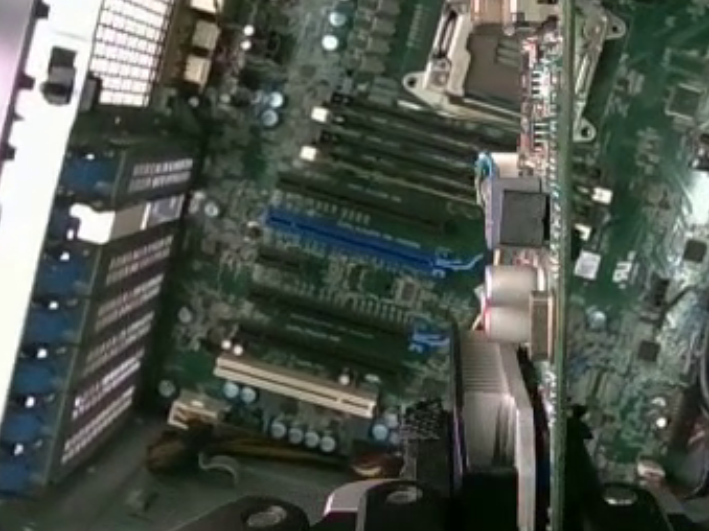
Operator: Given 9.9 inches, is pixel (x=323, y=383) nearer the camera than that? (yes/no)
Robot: No.
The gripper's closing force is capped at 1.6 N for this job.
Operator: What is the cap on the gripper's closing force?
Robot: The closing force is capped at 1.6 N.
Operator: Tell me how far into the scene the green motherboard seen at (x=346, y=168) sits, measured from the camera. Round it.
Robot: Roughly 17 inches.
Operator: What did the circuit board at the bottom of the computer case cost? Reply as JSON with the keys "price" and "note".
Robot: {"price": null, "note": "The price can't be told from the photo."}
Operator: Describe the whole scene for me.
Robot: The view looks down into an open computer case with a green circuit board inside. Several long slots run across the board, including a blue one and a cream one, and a row of slot covers with blue parts lines the left side. A card seen edge-on stands out in front, with dark gripper parts along the bottom edge.
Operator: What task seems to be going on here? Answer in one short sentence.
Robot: The gripper seems to be handling an expansion card over an open computer, probably to install or remove it.
